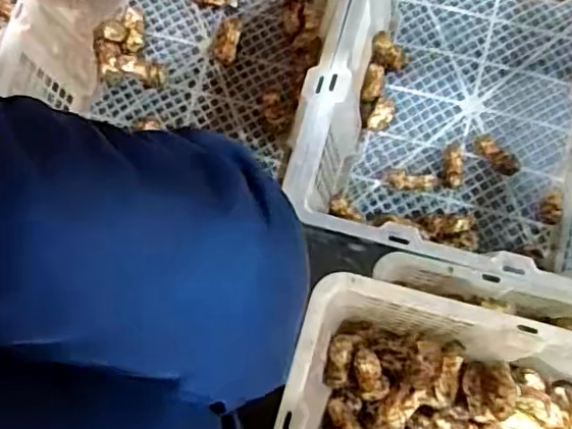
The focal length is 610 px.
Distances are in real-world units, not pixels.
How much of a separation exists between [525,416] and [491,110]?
16.28 inches

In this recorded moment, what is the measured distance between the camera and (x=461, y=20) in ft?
2.67

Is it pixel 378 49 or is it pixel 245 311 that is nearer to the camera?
pixel 245 311

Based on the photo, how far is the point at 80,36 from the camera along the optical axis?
78.8 centimetres

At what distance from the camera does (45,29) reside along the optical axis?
719 mm

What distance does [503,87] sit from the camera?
789 mm

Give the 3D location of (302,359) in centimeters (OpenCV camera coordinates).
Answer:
(1.2, 10.6, 44.7)

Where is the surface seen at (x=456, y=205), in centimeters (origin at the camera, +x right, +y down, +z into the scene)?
(21.6, -1.2, 76.6)

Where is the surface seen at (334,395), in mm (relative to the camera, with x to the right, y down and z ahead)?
(45, 167, 564)

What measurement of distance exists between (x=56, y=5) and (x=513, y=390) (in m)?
0.65

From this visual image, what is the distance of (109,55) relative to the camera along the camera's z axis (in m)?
0.82

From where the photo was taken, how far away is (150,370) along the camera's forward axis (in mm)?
311

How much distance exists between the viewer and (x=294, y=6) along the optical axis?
816 mm

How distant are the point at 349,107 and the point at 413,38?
14.0 cm

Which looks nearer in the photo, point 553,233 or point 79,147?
point 79,147

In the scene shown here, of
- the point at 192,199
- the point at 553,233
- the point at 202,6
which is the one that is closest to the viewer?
the point at 192,199

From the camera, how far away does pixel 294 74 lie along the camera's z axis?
0.81 meters

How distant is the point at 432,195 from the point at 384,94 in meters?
0.15

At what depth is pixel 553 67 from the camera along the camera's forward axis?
789 millimetres

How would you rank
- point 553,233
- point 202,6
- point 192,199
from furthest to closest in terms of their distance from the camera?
point 202,6 > point 553,233 > point 192,199

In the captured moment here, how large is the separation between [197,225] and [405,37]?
0.62 m

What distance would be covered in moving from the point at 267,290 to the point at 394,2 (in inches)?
25.35

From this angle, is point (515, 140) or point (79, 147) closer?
point (79, 147)
